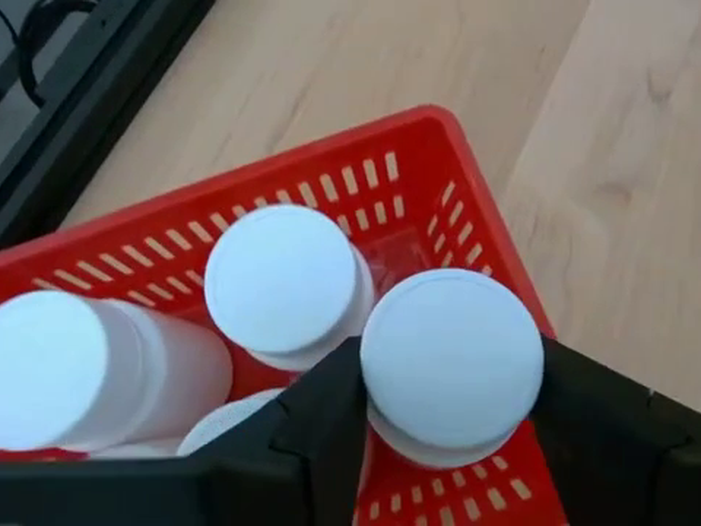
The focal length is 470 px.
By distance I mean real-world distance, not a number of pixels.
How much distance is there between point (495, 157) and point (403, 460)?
126 millimetres

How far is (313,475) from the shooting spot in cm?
6.2

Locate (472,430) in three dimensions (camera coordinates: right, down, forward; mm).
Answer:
(23, 32, 87)

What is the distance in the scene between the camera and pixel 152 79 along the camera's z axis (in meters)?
0.222

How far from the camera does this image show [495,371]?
0.088 meters

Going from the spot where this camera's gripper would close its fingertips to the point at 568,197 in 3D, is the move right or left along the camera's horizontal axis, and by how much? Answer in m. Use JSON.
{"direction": "right", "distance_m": 0.068}

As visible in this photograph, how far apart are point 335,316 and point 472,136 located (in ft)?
0.410

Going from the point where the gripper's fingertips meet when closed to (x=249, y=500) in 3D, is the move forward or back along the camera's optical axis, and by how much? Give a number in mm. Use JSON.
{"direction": "back", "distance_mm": 64}

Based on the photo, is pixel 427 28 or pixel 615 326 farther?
pixel 427 28

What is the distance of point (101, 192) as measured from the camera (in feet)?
0.698

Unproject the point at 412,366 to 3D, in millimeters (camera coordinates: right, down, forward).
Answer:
(12, 20, 91)

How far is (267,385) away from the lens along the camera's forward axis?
0.176 m

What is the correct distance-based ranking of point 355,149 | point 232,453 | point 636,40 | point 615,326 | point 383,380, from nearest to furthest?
point 232,453
point 383,380
point 355,149
point 615,326
point 636,40

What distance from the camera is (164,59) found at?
0.733ft

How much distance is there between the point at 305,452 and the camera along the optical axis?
61mm

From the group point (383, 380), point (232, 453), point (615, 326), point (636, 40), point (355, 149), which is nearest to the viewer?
point (232, 453)

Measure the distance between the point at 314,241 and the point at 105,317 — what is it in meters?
0.054

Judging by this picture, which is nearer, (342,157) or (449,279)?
(449,279)

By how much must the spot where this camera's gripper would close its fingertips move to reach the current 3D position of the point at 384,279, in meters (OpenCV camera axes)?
(-0.008, -0.014, 0.076)

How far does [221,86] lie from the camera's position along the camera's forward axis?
0.223 metres

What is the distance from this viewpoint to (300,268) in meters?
0.113

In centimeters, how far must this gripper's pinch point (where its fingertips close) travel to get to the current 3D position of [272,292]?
4.1

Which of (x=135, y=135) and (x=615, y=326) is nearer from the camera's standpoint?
(x=615, y=326)

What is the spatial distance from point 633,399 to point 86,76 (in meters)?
0.228

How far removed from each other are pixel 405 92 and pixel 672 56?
0.394ft

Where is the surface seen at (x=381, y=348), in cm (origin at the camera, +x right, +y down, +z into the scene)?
(0.6, 1.7, 9.3)

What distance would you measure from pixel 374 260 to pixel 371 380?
0.098 metres
